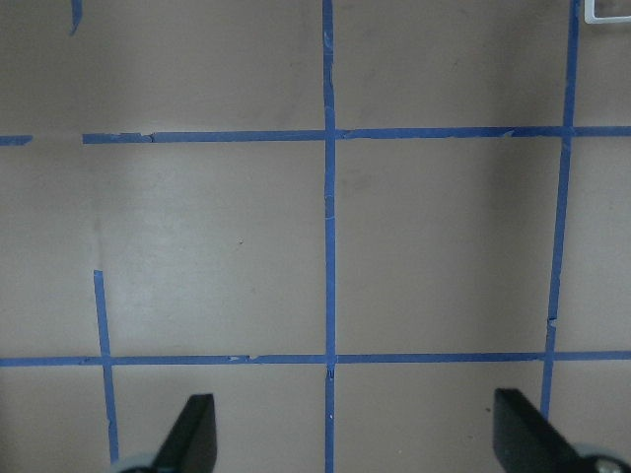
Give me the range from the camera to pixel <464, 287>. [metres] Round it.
0.48 metres
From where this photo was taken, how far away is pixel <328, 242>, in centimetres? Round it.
48 centimetres
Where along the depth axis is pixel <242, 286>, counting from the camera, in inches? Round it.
19 inches
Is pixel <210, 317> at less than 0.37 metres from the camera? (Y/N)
N
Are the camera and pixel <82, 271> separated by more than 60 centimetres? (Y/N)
N
